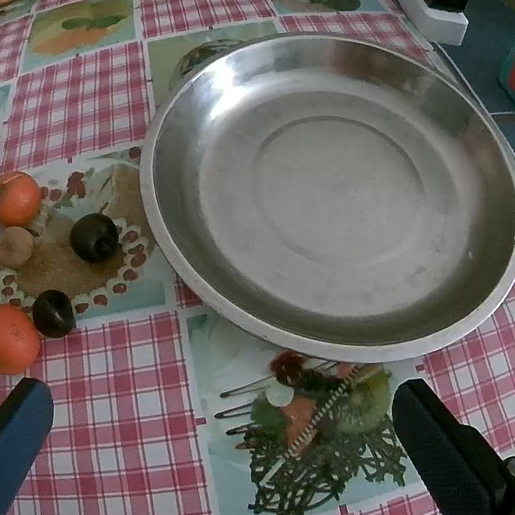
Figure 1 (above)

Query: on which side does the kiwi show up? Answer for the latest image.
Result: right
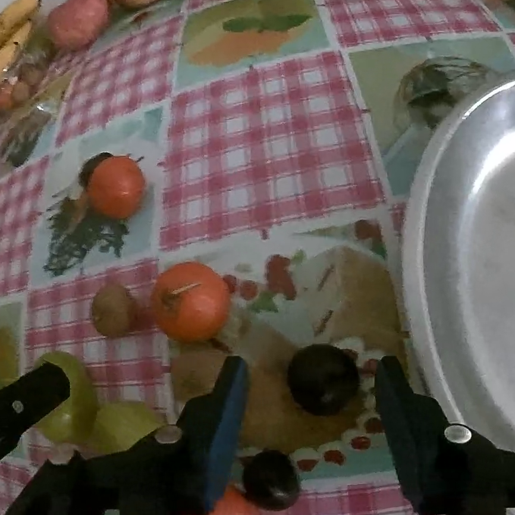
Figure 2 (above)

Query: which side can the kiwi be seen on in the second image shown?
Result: left
